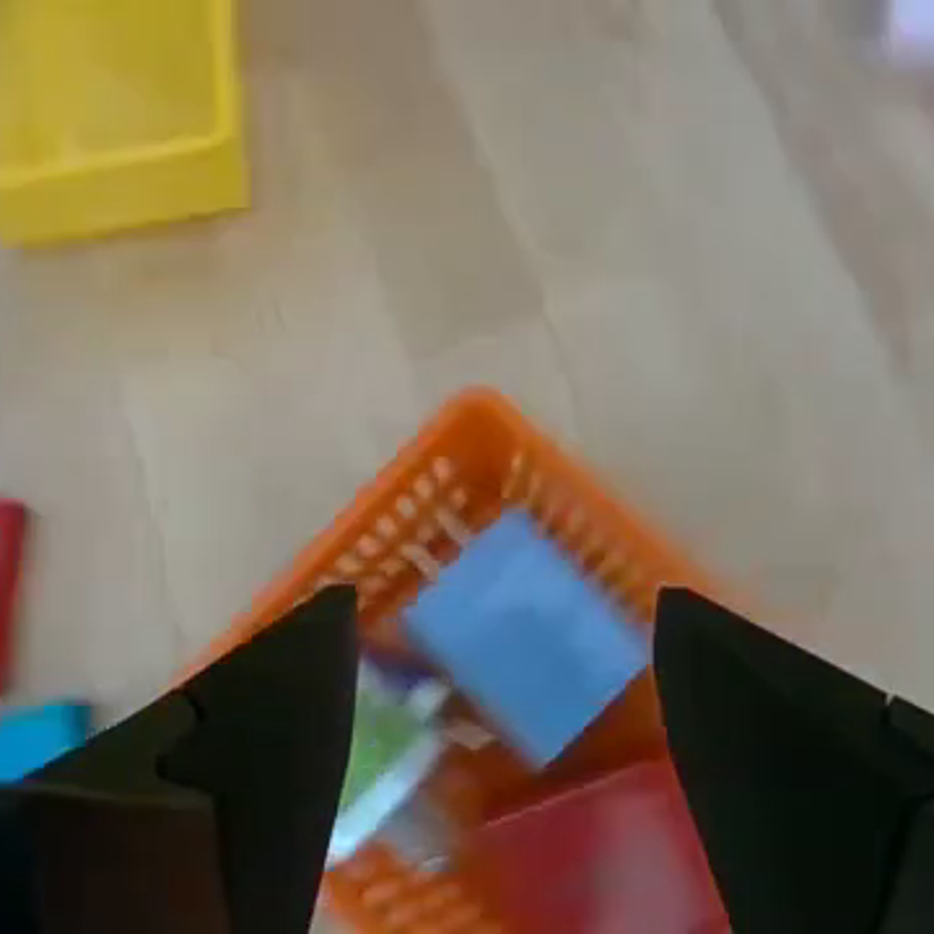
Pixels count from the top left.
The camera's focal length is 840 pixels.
For alignment with the blue block at column 520, row 636, would you move the gripper left or right? Answer in a sentence.
Pretty sure it's right.
In the wrist image, what vertical offset does the blue block at column 520, row 636 have from the end effector's pointing axis in mm? Tell me briefly.
62 mm down in the tool frame.
What forward advance puts the fingertips level with the blue block at column 520, row 636 in mm? Tell me briefly.
100 mm in the pointing direction.
How far in the gripper's pointing direction does the tray at column 473, row 452 lie beyond the fingertips in mm? Tell me briefly.
117 mm forward.
